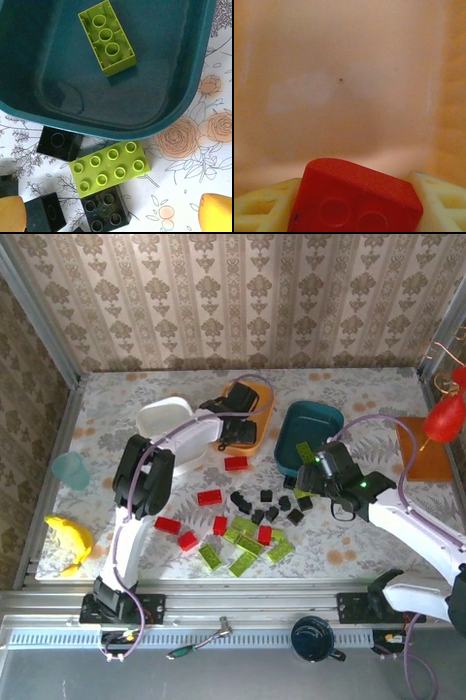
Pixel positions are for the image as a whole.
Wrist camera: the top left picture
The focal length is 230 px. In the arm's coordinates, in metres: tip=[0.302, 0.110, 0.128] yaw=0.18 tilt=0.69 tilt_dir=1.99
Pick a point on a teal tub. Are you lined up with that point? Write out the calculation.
Teal tub: at (196, 66)
Going straight down, the gripper lands at: (136, 188)
Error right in the picture ≈ 0.047 m
Error up in the picture ≈ 0.079 m
Picture right, in the arm's axes = (cos(yaw), sin(yaw)) = (cos(0.18), sin(0.18)) = (0.984, 0.179)
Picture up, in the arm's axes = (-sin(yaw), cos(yaw)) = (-0.179, 0.984)
Move = error right × picture right + error up × picture up = 0.047 × (0.984, 0.179) + 0.079 × (-0.179, 0.984) = (0.032, 0.086) m
New position = tip + move = (0.302, 0.110) + (0.032, 0.086) = (0.334, 0.196) m
Distance to move = √(0.032² + 0.086²) = 0.092 m
Lined up (within 0.02 m)? 0.092 ≥ 0.02, so no
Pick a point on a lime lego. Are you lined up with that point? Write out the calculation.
Lime lego: at (108, 166)
Going straight down, the gripper lands at: (136, 188)
Error right in the picture ≈ -0.021 m
Error up in the picture ≈ 0.019 m
Picture right, in the arm's axes = (cos(yaw), sin(yaw)) = (cos(0.18), sin(0.18)) = (0.984, 0.179)
Picture up, in the arm's axes = (-sin(yaw), cos(yaw)) = (-0.179, 0.984)
Move = error right × picture right + error up × picture up = -0.021 × (0.984, 0.179) + 0.019 × (-0.179, 0.984) = (-0.024, 0.015) m
New position = tip + move = (0.302, 0.110) + (-0.024, 0.015) = (0.278, 0.125) m
Distance to move = √((-0.024)² + 0.015²) = 0.028 m
Lined up (within 0.02 m)? 0.028 ≥ 0.02, so no
